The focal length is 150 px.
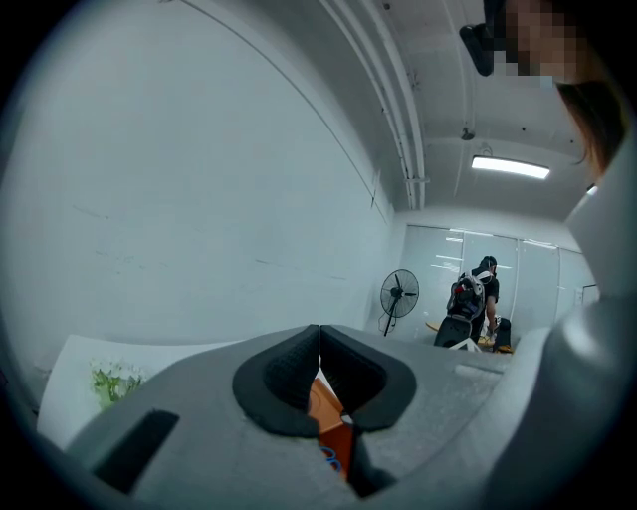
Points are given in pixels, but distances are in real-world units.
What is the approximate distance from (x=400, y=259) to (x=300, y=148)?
2592 mm

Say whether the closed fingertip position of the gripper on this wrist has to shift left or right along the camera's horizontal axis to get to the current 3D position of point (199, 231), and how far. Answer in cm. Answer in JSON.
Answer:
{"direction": "left", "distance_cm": 46.6}

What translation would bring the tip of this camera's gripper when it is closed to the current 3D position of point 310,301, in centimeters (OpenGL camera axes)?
(-7.7, -30.5, -97.6)

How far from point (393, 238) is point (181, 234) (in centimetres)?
307.8

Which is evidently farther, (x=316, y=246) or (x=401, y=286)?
(x=401, y=286)

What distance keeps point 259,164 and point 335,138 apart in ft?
2.609

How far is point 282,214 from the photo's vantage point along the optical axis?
78.8cm

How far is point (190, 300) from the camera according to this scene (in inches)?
18.71

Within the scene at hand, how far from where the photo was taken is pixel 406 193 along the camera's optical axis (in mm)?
2827

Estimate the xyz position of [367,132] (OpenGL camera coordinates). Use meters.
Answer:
(0.602, 1.499, -1.530)

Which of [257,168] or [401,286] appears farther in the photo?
[401,286]

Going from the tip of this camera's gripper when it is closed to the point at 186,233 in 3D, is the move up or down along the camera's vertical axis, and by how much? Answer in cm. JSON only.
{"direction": "up", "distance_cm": 12.6}

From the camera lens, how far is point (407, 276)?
2.266 m

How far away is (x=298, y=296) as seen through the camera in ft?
3.192

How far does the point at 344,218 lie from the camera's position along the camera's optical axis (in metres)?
1.316

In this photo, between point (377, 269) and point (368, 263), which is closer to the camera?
point (368, 263)

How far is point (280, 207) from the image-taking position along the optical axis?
77.2cm

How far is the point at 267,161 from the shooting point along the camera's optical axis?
65.7cm

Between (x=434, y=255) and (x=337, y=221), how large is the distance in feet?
7.415

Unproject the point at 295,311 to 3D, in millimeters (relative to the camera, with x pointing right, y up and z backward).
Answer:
(-164, -393, -969)

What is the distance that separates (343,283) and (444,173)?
3235 millimetres

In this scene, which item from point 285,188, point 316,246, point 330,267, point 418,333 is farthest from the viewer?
point 418,333

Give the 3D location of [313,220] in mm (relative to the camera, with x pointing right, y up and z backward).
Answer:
(-42, 219, -990)

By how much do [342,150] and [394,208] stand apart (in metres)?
2.214

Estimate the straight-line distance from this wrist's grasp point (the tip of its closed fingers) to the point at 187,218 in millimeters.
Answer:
619

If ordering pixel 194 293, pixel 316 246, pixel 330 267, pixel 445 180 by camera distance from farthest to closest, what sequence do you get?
pixel 445 180
pixel 330 267
pixel 316 246
pixel 194 293

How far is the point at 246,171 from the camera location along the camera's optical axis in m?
0.589
